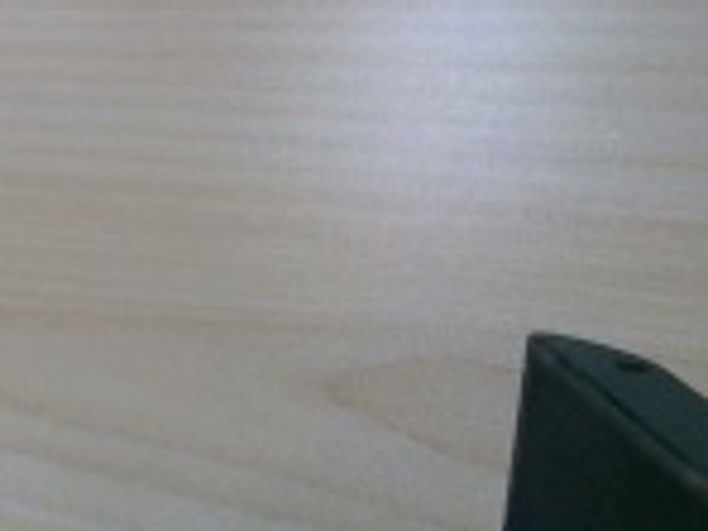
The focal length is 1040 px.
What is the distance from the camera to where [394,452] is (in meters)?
0.14

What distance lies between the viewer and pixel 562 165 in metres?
0.18

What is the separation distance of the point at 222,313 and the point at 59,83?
2.95 inches

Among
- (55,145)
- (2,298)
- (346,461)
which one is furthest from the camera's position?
(55,145)

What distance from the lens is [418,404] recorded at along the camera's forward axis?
14.6 centimetres

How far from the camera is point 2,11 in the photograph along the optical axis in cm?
22.7

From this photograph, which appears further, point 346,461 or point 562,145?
point 562,145

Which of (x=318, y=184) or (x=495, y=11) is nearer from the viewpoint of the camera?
(x=318, y=184)

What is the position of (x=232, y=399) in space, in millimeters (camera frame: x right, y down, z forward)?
(-18, 19, 148)

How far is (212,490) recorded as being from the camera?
0.452 ft

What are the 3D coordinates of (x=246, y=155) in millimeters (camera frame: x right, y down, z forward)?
(-20, -19, 187)

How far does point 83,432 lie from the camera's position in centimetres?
14.5

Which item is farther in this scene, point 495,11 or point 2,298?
point 495,11

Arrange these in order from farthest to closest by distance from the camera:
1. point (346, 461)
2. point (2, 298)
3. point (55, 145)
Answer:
point (55, 145) > point (2, 298) > point (346, 461)

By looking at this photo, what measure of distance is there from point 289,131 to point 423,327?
52 millimetres

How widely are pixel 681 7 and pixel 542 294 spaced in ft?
0.25

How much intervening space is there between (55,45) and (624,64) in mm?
111

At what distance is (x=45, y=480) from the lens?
0.14m

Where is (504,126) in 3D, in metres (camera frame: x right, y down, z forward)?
(0.024, -0.023, 0.187)

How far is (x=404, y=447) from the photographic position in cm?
14.2

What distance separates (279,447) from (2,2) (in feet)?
0.46

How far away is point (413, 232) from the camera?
17.1 centimetres

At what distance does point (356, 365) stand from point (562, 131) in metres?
0.06
